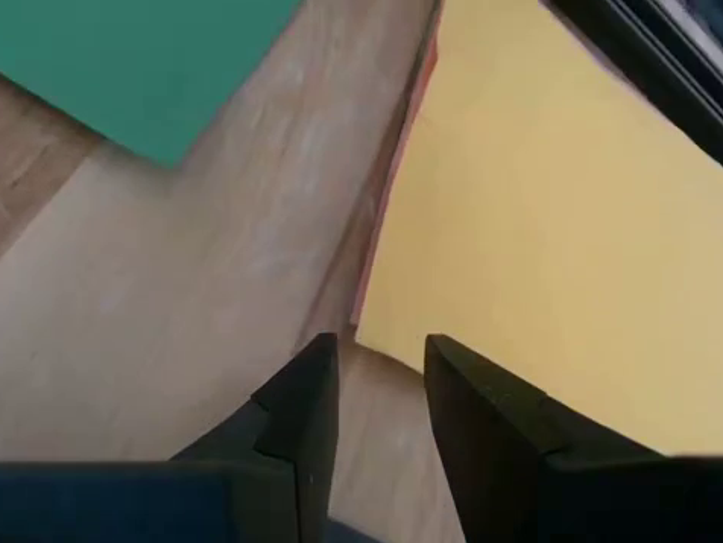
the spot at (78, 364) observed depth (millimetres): 106
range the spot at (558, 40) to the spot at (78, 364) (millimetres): 283
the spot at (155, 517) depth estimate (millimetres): 35
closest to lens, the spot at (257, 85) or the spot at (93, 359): spot at (93, 359)
